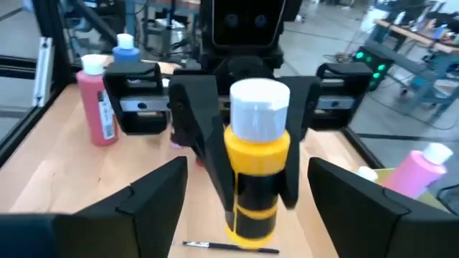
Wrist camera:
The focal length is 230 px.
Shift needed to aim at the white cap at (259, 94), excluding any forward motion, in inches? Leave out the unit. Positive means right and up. [0.1, 1.3]
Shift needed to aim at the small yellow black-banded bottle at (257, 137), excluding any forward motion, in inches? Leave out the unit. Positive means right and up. [0.1, 0.6]
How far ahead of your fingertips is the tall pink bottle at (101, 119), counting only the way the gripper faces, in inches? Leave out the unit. 11.1
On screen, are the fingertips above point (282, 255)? yes
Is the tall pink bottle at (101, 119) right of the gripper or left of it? left
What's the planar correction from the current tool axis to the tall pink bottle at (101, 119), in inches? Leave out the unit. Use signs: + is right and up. [-9.1, -2.8]
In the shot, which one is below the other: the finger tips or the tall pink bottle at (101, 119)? the finger tips
